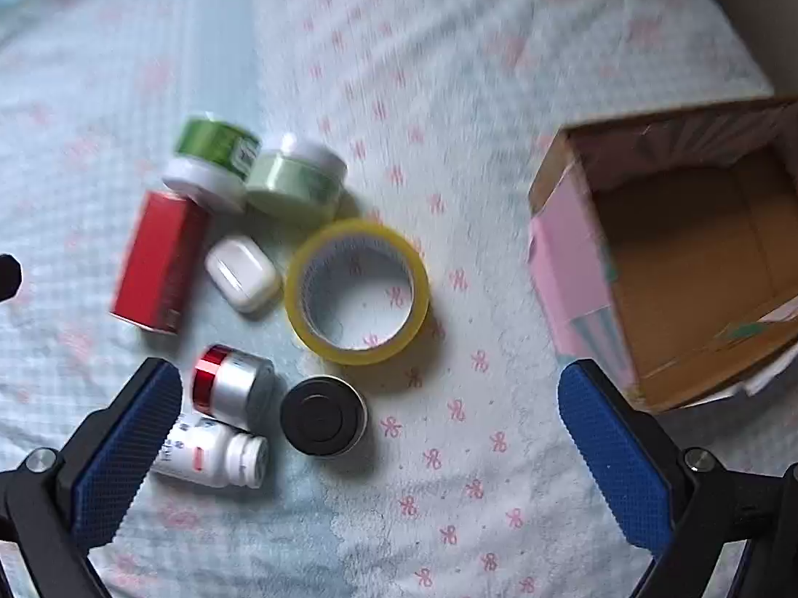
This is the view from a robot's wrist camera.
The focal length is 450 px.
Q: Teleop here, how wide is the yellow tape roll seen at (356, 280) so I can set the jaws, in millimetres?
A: Around 95 mm, I'd say.
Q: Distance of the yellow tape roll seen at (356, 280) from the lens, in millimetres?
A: Approximately 329 mm.
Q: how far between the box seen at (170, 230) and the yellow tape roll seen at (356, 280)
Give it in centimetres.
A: About 14.5 cm.
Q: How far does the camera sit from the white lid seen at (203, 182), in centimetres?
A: Somewhere near 30.0 cm.
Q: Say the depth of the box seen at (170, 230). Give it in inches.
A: It's about 12.2 in away.
